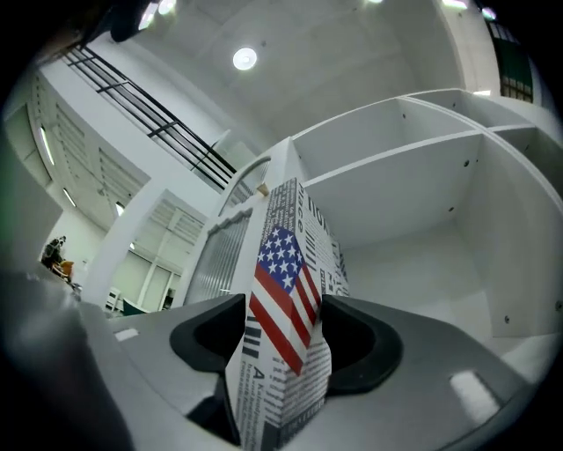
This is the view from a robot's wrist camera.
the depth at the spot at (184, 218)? Approximately 2.01 m.
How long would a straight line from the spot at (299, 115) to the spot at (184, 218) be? Approximately 4.01 m.
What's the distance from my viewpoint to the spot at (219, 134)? Approximately 2.80 m.
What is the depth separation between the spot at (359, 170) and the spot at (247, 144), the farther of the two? Approximately 3.10 m.
